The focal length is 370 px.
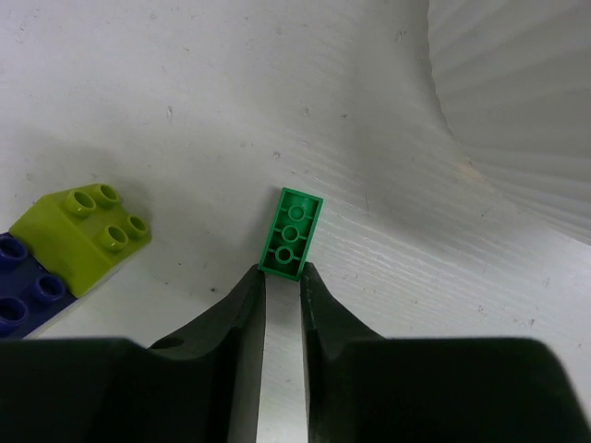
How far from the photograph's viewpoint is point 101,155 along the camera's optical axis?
0.469 feet

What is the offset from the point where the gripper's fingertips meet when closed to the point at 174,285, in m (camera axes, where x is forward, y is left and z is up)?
(0.006, 0.047, -0.007)

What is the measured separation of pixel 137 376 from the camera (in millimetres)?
36

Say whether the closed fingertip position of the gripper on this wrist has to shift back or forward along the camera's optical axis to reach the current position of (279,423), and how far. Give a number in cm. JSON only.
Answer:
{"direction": "forward", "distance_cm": 2.1}

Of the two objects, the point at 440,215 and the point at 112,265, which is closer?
the point at 112,265

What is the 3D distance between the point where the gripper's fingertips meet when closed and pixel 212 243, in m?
0.032

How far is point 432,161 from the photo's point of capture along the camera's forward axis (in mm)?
141

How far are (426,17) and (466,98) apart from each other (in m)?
0.057

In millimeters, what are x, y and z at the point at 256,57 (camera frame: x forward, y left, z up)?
(134, 15, 61)

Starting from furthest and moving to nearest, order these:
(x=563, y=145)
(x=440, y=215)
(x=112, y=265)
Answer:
1. (x=440, y=215)
2. (x=112, y=265)
3. (x=563, y=145)

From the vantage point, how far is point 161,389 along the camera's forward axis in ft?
0.137

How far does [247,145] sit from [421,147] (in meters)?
0.067

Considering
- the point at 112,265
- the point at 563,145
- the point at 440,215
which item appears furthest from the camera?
the point at 440,215

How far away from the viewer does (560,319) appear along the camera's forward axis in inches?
6.14

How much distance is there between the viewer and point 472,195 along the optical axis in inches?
5.66

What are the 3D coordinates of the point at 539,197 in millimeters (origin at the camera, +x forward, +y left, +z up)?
(86, -58, 6)

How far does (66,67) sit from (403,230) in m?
0.144

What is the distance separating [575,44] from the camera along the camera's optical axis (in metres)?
0.052

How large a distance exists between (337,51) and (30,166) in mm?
128

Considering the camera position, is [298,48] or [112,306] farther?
[112,306]

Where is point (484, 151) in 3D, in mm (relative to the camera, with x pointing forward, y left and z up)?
(98, -51, 20)

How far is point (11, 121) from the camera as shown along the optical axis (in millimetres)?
141

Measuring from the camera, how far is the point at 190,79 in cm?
13.6

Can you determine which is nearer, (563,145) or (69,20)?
(563,145)

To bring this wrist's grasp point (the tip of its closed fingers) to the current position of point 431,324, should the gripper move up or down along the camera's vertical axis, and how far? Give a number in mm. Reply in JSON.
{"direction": "down", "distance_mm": 24}

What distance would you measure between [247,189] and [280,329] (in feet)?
0.205
